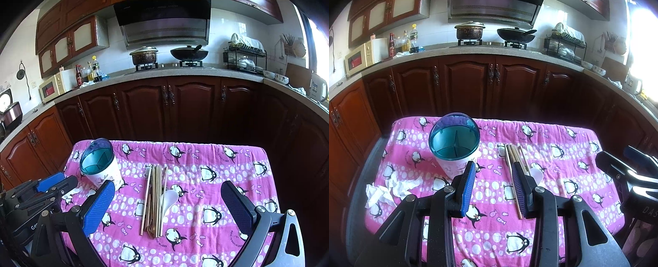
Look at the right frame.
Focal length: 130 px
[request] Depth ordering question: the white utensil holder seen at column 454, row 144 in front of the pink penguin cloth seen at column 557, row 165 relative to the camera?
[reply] Yes
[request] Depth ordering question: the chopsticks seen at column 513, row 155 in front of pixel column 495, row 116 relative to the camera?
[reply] Yes
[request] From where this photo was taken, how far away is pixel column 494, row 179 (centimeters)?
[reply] 33.8 cm
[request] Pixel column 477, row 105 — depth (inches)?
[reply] 39.9 in
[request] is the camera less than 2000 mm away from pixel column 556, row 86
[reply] Yes
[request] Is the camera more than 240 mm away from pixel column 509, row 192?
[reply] Yes
